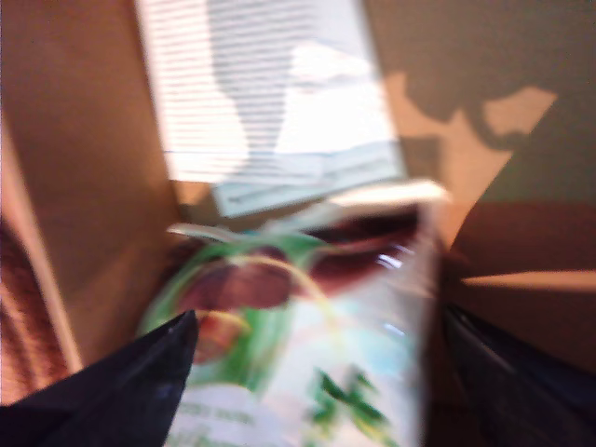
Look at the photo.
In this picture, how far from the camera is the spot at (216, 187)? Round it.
7 in.

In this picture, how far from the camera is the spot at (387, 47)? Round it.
5 in.

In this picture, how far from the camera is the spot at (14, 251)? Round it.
10 in.

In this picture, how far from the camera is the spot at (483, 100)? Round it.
5 in.

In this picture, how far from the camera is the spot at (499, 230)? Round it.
5 in.

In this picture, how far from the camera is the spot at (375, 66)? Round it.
5 in.

